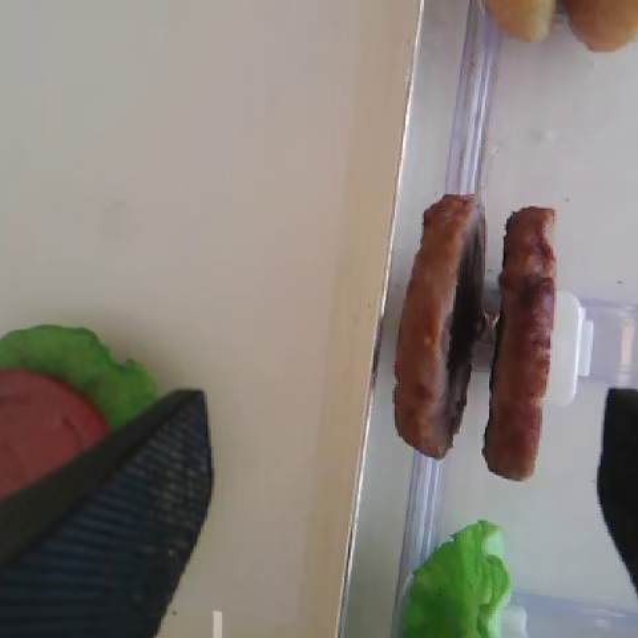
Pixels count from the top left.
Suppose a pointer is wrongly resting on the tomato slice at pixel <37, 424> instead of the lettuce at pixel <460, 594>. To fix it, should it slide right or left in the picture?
right

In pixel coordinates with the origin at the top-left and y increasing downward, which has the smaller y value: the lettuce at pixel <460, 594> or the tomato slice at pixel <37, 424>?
the tomato slice

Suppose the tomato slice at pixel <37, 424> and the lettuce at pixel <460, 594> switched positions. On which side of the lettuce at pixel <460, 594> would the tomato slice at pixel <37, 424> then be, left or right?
right

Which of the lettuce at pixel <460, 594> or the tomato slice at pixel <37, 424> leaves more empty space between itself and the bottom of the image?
the tomato slice

